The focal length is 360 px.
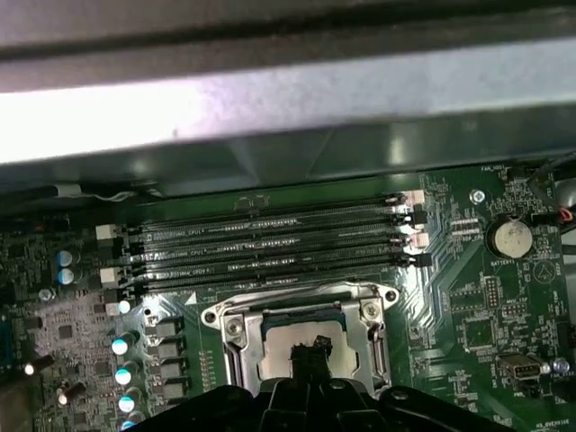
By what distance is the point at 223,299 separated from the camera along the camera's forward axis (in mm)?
186

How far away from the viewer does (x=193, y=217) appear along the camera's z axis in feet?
0.608

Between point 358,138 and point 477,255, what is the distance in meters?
0.126

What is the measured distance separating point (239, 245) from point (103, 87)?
0.151 m

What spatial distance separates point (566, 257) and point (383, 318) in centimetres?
12.1

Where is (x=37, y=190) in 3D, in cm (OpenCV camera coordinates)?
(-9.3, -1.1, 13.2)

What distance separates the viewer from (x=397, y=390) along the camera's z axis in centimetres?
11.5

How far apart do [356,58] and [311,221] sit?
0.150 meters

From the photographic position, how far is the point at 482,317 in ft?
0.623

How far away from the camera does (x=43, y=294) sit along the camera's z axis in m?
0.181

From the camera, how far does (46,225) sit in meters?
0.184

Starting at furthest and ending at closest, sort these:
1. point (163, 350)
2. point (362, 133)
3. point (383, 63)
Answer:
point (163, 350) → point (362, 133) → point (383, 63)

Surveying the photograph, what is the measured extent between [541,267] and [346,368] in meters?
0.119

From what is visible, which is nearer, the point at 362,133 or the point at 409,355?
the point at 362,133

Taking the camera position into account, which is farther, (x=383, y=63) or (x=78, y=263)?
(x=78, y=263)

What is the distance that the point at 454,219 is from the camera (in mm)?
190

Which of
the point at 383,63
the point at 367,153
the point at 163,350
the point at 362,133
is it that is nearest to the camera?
the point at 383,63

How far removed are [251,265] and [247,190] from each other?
3.9cm

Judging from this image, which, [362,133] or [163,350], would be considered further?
[163,350]

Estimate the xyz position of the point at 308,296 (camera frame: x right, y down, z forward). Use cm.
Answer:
(1.1, 3.9, 18.4)

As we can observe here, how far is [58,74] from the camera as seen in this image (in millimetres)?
36

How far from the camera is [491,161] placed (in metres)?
0.187

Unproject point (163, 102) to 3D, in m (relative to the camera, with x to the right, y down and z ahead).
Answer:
(-0.013, -0.012, 0.036)
